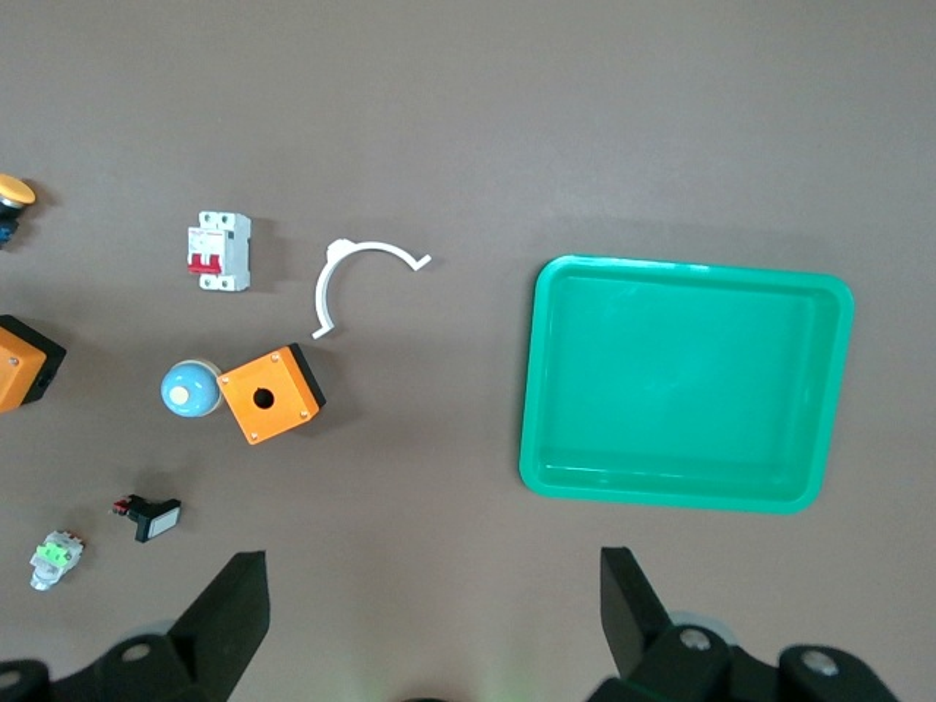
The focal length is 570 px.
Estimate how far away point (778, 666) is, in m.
0.099
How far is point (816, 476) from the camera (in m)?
0.609
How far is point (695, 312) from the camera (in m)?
0.610
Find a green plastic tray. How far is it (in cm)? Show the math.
Location: (683, 380)
Edges: (528, 372), (837, 397)
Size in pixels = √((837 - 528)² + (397 - 372)²) = 310 px
True size ≈ 32.6 cm
Distance = focal length × true size / size in pixels = 570 × 32.6 / 310 = 59.9 cm
